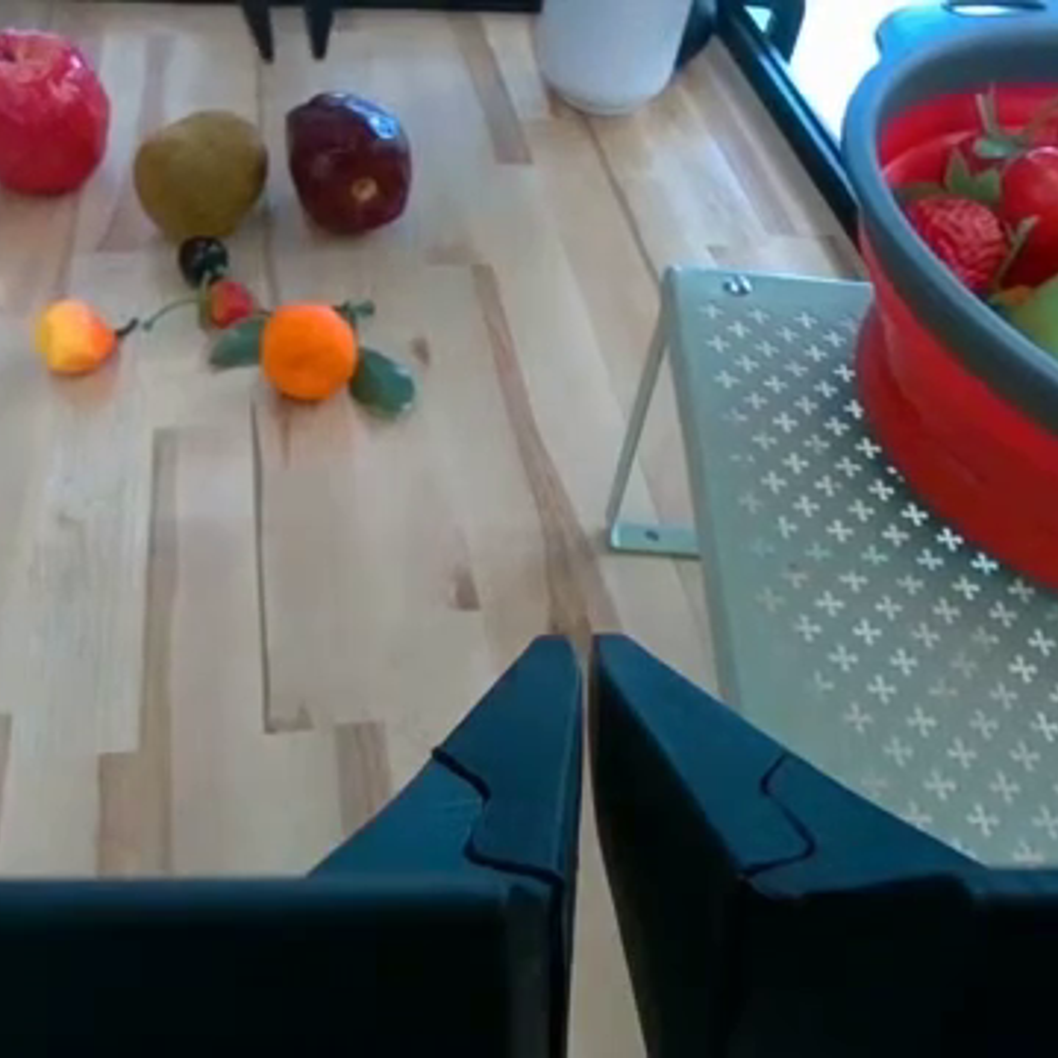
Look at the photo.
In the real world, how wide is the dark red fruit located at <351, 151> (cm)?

6.3 cm or so.

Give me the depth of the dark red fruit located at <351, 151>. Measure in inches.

Maybe 19.2 in.

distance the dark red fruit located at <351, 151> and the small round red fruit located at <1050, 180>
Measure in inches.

About 13.4 in.

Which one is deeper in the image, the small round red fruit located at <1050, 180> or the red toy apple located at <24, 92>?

The farther one is the red toy apple.

